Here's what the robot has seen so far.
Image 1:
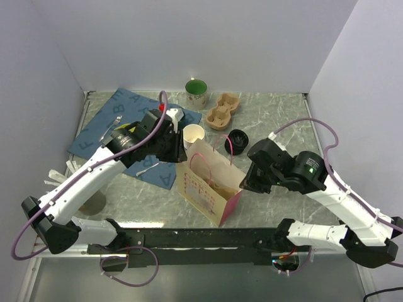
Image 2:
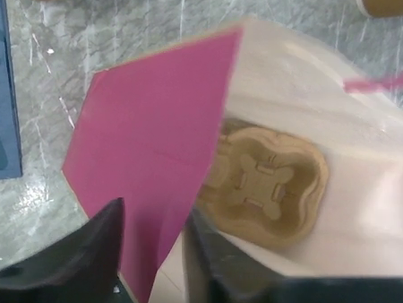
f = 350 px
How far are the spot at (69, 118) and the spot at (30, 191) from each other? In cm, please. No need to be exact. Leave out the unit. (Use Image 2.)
8
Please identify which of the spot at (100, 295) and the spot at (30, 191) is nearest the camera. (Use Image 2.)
spot at (100, 295)
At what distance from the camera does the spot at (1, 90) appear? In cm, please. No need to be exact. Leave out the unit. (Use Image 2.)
32
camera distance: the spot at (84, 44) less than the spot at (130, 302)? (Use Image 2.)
yes
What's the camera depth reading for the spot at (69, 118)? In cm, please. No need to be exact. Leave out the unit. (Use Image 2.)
35
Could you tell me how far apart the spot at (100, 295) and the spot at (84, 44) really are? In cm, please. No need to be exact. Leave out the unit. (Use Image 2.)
31
